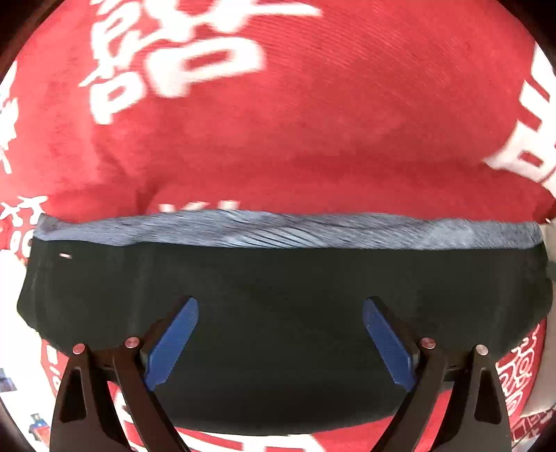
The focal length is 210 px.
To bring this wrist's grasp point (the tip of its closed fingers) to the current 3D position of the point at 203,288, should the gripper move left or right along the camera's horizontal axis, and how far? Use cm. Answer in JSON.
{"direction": "left", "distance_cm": 7.3}

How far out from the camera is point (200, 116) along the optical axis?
10.9 cm

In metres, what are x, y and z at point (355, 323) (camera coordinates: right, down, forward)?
(0.070, 0.080, 0.177)

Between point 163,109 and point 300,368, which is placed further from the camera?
point 300,368

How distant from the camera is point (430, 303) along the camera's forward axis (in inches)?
7.05

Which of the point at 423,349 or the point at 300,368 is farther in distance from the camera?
the point at 300,368

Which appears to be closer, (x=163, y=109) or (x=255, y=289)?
(x=163, y=109)

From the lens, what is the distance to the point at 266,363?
167 millimetres

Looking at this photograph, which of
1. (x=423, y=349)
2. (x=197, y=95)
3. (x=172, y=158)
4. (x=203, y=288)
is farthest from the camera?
(x=203, y=288)

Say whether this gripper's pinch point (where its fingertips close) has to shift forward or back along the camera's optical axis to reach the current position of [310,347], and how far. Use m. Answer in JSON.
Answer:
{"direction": "forward", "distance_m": 0.041}

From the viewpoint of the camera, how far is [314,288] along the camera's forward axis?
0.192 metres

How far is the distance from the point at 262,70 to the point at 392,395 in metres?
0.273

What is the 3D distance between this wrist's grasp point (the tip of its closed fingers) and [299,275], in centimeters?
6.9

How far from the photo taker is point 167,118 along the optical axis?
0.108 m

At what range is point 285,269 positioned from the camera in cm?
19.9

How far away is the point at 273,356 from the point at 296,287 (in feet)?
0.220

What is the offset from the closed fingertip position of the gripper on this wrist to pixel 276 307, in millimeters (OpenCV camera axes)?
(-2, 29, 56)

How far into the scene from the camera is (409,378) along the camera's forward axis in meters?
0.058

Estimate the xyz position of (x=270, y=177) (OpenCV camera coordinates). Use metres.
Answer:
(-0.007, -0.043, 0.153)

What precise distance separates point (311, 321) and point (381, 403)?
4.62 inches

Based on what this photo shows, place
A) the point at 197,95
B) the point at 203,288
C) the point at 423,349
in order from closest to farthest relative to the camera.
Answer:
the point at 423,349 → the point at 197,95 → the point at 203,288

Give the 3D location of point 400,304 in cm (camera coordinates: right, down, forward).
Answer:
(12.1, 6.8, 18.1)

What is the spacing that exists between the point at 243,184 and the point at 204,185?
3.1 cm

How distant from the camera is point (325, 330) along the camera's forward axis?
17.7 centimetres

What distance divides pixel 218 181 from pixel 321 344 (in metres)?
0.163

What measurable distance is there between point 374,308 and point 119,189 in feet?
0.740

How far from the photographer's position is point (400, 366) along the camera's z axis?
0.065m
